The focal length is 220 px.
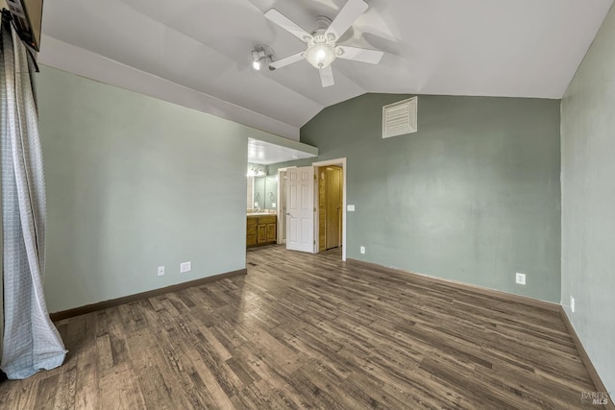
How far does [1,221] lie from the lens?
144 centimetres

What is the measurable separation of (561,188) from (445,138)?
1.40m

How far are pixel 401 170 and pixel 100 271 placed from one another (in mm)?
4294

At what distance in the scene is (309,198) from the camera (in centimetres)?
512

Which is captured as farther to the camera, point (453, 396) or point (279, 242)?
point (279, 242)

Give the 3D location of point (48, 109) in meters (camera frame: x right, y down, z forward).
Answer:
(-2.51, -0.92, 2.09)

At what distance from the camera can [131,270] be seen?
2.54 meters

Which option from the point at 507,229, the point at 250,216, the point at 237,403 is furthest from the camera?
the point at 250,216

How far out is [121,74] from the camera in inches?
121

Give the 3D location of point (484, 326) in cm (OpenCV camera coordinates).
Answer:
(176, 121, 215)

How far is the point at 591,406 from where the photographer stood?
130 cm

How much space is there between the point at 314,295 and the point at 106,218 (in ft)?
8.44

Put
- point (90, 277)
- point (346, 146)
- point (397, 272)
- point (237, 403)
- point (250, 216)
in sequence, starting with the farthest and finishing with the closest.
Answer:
point (250, 216) → point (346, 146) → point (397, 272) → point (90, 277) → point (237, 403)

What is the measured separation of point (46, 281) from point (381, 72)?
15.0 feet

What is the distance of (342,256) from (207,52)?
4259 millimetres

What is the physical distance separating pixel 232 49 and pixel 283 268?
11.5 feet

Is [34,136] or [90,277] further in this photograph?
[90,277]

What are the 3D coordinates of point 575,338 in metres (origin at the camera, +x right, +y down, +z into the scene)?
(2.34, 1.17, 1.89)

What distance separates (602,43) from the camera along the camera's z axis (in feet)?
4.78

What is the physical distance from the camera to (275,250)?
5395 millimetres

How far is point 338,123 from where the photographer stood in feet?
15.2

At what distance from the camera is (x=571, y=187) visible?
2.11 metres

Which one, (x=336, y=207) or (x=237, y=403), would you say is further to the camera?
(x=336, y=207)
